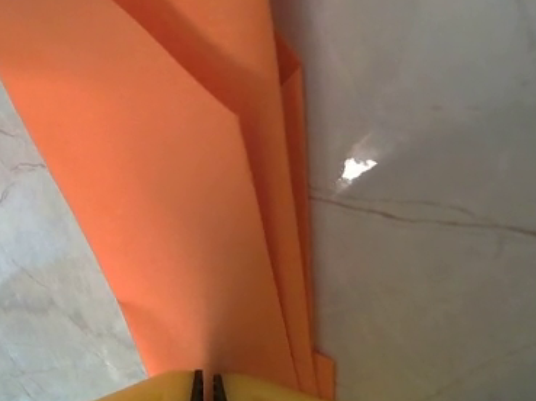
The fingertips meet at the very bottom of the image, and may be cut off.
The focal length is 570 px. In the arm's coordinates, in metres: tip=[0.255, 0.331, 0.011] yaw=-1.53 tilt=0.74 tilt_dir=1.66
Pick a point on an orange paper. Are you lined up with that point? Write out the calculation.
Orange paper: pixel (151, 124)
Spot straight below the gripper: (211, 398)
Error right in the picture ≈ -0.009 m
Error up in the picture ≈ 0.046 m
Picture right, in the arm's axes = (cos(yaw), sin(yaw)) = (cos(-1.53), sin(-1.53)) = (0.041, -0.999)
Picture up, in the arm's axes = (-sin(yaw), cos(yaw)) = (0.999, 0.041)
Move = error right × picture right + error up × picture up = -0.009 × (0.041, -0.999) + 0.046 × (0.999, 0.041) = (0.046, 0.011) m
Goal = tip + move = (0.255, 0.331) + (0.046, 0.011) = (0.301, 0.342) m
Length of the move = √(0.046² + 0.011²) = 0.047 m
Lined up (within 0.02 m)? 0.047 ≥ 0.02, so no
